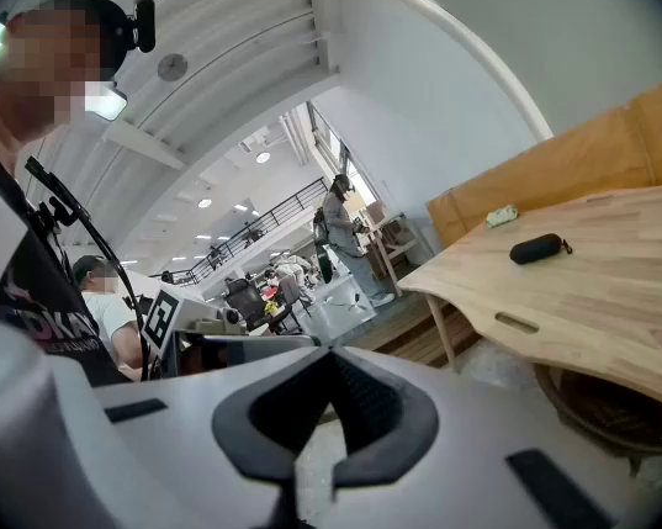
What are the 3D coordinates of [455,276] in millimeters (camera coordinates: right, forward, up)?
(475, 636, -51)

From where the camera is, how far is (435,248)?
172.8 centimetres

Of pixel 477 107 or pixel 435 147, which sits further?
pixel 435 147

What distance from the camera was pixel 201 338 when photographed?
5.64 inches

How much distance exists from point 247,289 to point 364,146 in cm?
260.4

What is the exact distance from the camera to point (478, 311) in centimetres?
40.2

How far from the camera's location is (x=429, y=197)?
62.12 inches

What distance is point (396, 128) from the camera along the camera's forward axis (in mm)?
1405

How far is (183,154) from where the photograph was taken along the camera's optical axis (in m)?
1.530

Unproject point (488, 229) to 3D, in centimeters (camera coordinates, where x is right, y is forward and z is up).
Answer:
(82.8, 79.5, 17.2)

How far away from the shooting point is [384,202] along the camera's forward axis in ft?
9.034

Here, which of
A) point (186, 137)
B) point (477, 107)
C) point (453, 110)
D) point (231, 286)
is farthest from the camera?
point (231, 286)

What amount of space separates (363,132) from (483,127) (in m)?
1.678

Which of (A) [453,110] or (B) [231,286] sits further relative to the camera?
(B) [231,286]

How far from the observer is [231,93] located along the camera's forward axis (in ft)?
4.177

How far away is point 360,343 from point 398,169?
1.819m

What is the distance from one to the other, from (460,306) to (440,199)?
1.226m

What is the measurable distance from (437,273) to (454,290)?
8.76 inches

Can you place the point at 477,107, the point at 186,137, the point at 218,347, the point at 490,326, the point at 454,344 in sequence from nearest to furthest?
1. the point at 218,347
2. the point at 490,326
3. the point at 477,107
4. the point at 454,344
5. the point at 186,137

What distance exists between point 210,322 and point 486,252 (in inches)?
35.36

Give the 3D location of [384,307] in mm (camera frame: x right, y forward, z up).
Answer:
(584, 1994, -480)

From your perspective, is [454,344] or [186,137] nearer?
[454,344]

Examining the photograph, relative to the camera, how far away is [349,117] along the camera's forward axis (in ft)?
6.720
